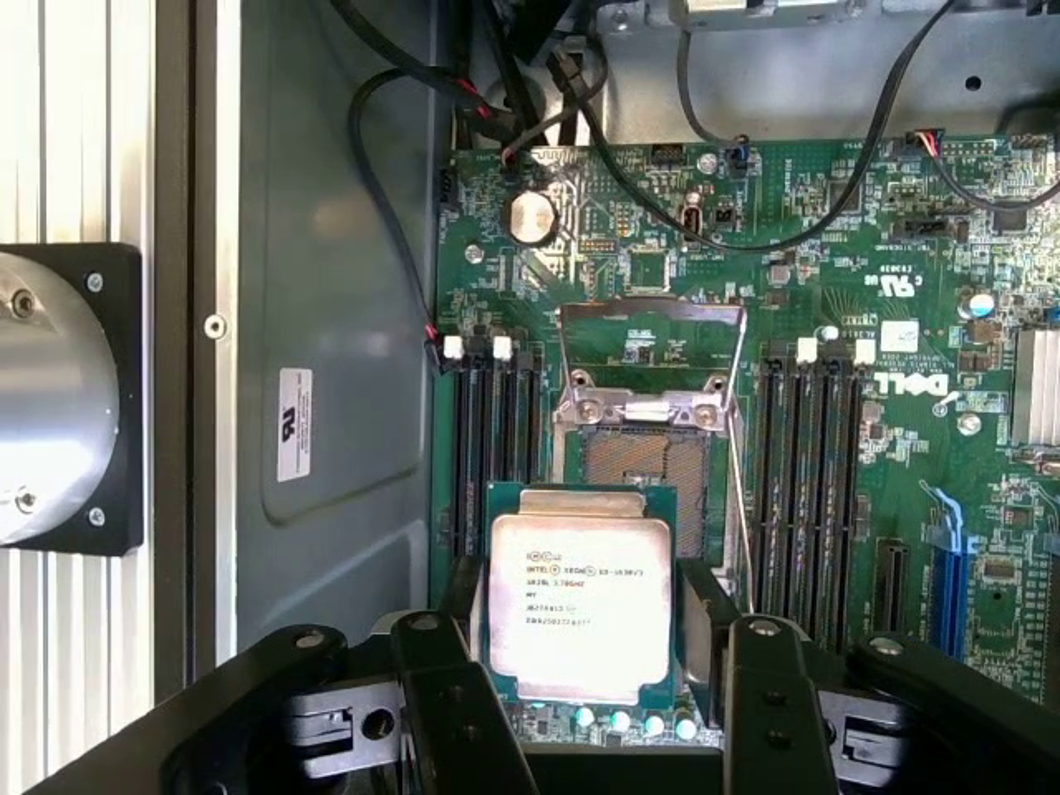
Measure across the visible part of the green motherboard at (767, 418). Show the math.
Real size ≈ 23.3 cm
Edges: (435, 412), (1039, 423)
Size in pixels = √((1039 - 435)² + (423 - 412)²) = 604 px
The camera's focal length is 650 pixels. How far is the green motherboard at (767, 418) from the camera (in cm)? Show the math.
Depth = focal length × real size / size in pixels = 650 × 23.3 / 604 = 25.1 cm
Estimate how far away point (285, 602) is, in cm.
17.9
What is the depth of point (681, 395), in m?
0.259
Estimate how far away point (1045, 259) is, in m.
0.240
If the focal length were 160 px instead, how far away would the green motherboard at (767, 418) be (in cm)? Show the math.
Depth = focal length × real size / size in pixels = 160 × 23.3 / 604 = 6.2 cm
